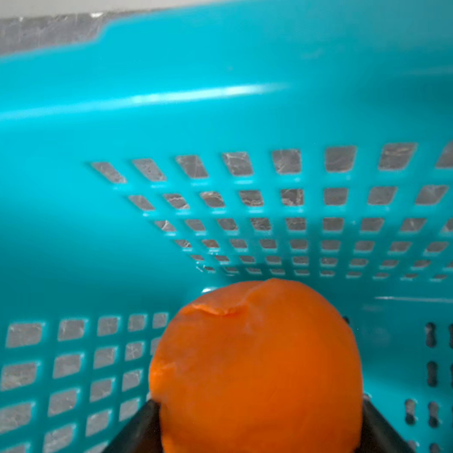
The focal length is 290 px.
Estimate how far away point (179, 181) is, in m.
0.067
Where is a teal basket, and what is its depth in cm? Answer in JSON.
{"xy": [429, 154], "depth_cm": 5.4}
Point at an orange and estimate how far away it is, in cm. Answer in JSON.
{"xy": [256, 375], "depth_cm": 7.4}
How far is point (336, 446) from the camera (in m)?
0.075
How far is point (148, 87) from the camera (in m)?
0.047
